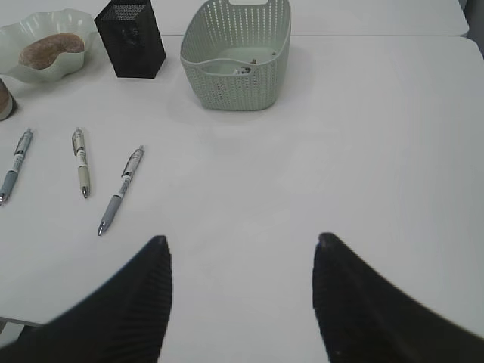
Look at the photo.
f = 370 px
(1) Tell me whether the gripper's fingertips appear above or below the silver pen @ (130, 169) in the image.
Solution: Below.
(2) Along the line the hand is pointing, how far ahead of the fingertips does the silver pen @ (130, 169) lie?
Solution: 0.363 meters.
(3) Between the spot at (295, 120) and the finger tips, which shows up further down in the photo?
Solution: The finger tips.
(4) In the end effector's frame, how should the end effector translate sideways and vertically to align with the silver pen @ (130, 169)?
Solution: 0.142 meters to the left and 0.139 meters down.
